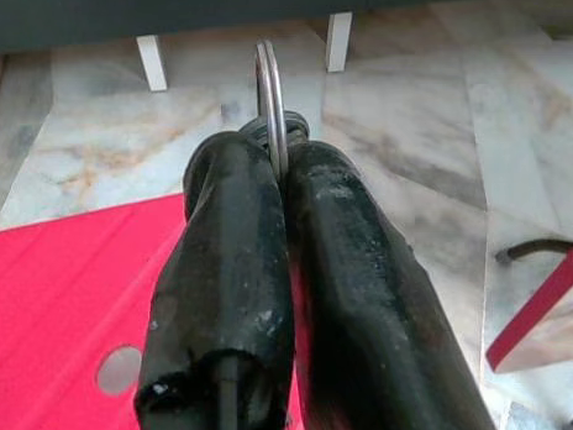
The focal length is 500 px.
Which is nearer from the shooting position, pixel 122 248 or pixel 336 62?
pixel 122 248

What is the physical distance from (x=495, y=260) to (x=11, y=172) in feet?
3.023

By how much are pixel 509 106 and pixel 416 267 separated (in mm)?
1110

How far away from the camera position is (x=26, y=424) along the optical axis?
304 mm

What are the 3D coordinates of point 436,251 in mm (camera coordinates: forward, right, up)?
(870, 257, -61)

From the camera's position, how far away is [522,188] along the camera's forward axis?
941 millimetres

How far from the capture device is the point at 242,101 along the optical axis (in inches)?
41.49

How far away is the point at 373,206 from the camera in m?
0.070

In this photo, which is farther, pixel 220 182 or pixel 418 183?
pixel 418 183

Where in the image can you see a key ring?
(272, 101)

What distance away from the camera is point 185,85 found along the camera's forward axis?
1.080 m

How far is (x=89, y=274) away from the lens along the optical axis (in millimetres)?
347

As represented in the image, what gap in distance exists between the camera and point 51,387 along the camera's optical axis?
0.315 meters

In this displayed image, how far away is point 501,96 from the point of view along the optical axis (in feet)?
3.490

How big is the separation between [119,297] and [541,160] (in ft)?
2.945

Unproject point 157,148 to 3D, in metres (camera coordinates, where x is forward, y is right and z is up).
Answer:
(0.979, -0.266, 0.136)

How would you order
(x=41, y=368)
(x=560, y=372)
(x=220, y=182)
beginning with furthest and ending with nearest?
(x=560, y=372)
(x=41, y=368)
(x=220, y=182)

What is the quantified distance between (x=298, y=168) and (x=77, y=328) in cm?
30.4
